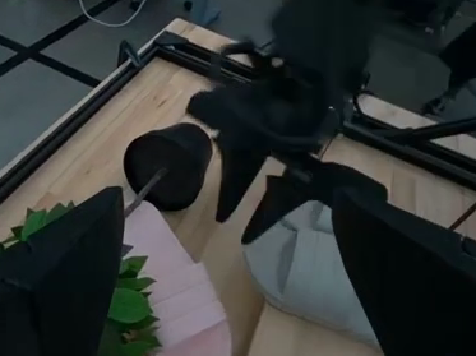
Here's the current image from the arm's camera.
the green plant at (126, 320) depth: 33.4 cm.
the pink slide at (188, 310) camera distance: 46.1 cm.
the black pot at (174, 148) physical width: 12.3 cm.
